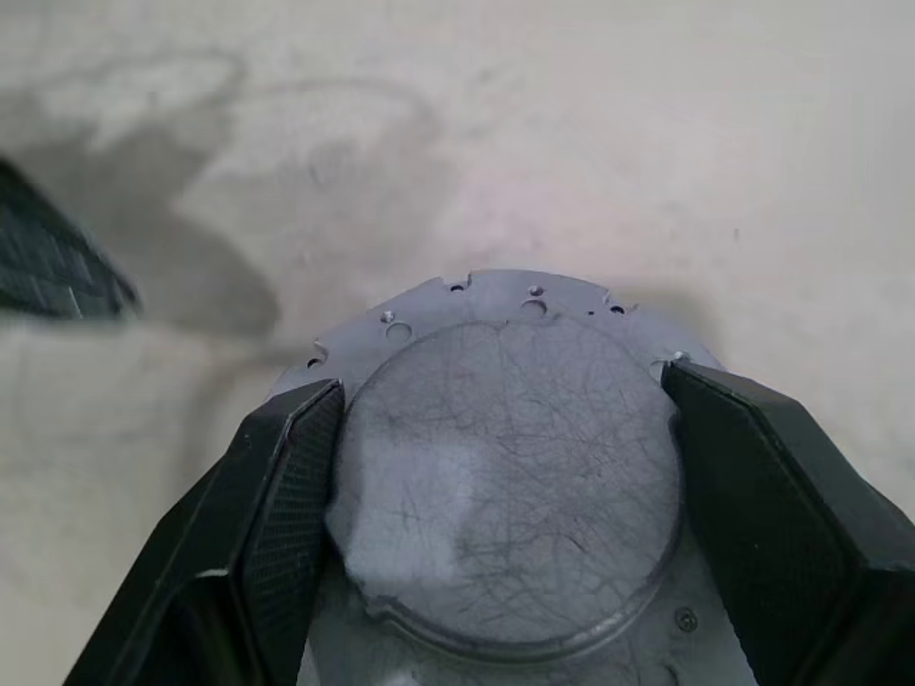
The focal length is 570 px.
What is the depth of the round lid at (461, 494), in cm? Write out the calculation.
Real span ≈ 5.4 cm
Edge pixels: (332, 507), (679, 474)
Span in the image = sqrt((679 - 332)^2 + (507 - 474)^2) = 349 px
Depth = focal length * real span / span in the image = 570 * 5.4 / 349 = 8.8 cm
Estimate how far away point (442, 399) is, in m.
0.10
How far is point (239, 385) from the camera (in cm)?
16.0
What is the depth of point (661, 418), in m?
0.09
